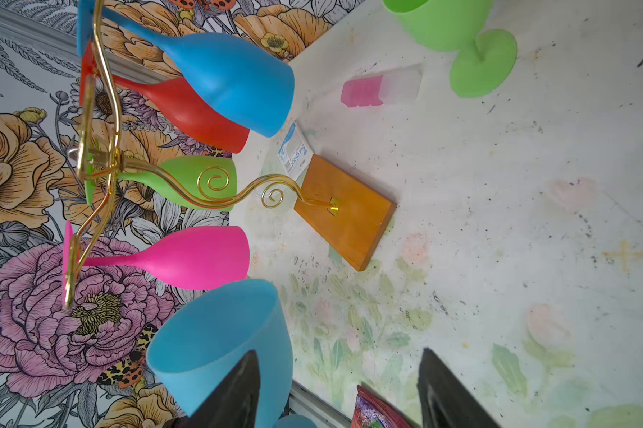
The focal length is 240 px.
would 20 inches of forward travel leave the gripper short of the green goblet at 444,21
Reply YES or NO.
NO
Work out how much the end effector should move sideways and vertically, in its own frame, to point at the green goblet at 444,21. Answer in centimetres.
8.6 centimetres right / 13.8 centimetres up
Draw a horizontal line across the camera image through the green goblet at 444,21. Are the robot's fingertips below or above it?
below
